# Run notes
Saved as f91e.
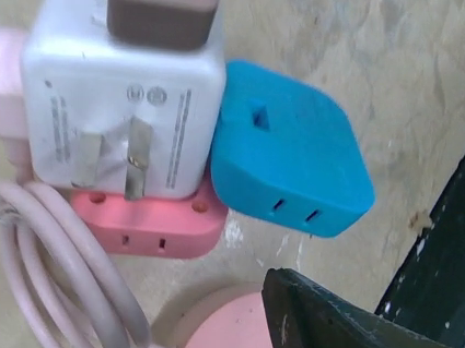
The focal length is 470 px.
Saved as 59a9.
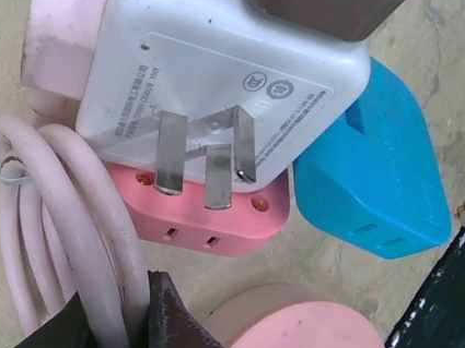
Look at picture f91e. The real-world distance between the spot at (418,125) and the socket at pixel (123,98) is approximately 9 inches.
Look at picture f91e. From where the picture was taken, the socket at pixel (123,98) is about 5 inches away.
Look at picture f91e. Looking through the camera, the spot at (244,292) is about 9 inches away.
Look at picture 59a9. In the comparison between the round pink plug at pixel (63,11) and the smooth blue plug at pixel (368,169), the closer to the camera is the round pink plug.
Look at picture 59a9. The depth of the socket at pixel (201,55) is 4 inches.
